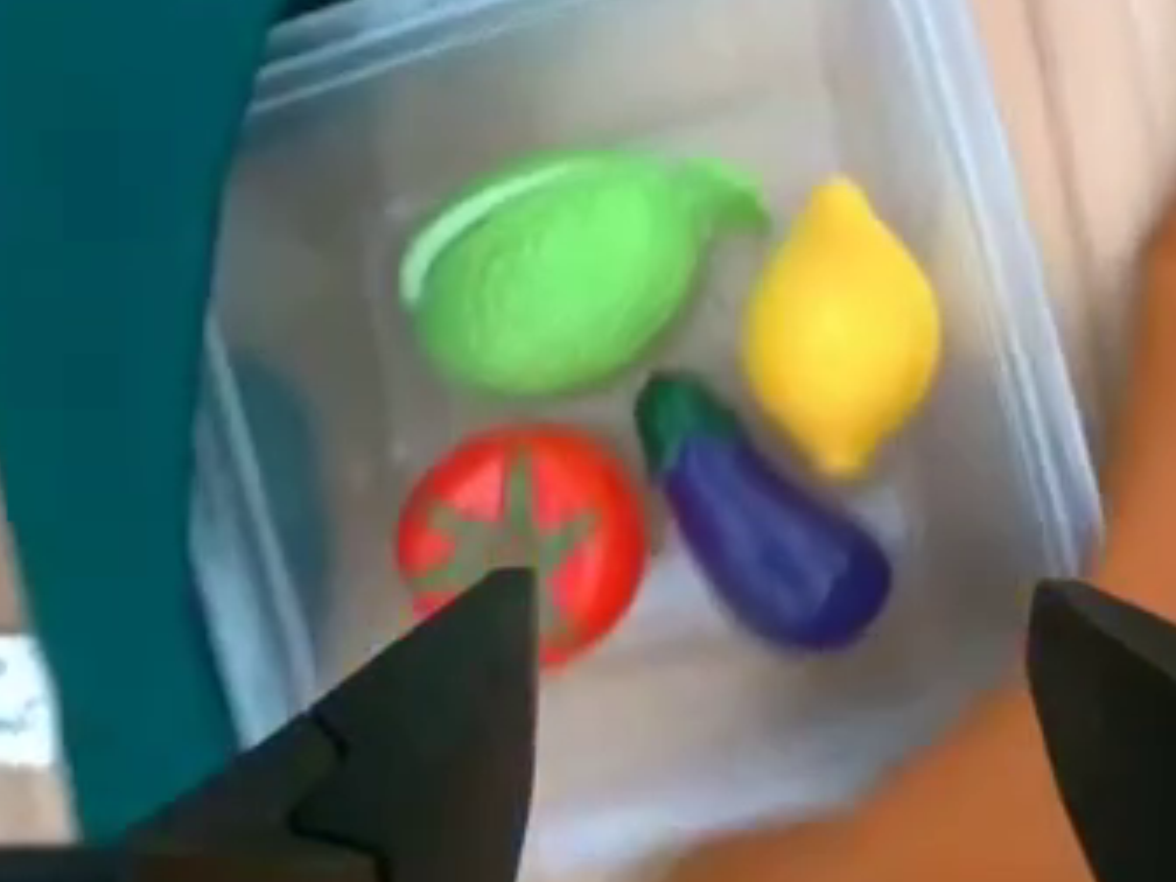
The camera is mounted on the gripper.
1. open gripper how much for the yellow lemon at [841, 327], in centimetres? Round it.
About 4 centimetres
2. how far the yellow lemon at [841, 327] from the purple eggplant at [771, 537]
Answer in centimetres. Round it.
About 5 centimetres
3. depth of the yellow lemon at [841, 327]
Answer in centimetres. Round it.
About 23 centimetres
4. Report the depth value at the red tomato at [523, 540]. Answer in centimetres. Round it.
About 24 centimetres
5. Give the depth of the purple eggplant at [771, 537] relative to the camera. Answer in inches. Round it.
About 10 inches
